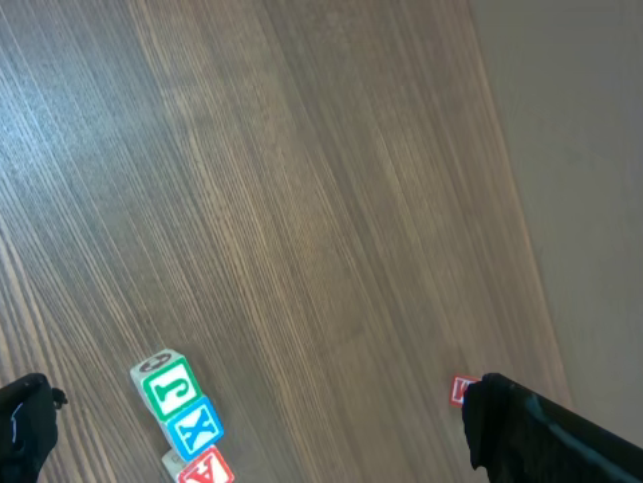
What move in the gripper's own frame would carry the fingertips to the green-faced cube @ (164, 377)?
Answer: 6.0 centimetres left, 11.2 centimetres down, 12.5 centimetres forward
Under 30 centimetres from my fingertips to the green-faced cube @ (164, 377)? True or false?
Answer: true
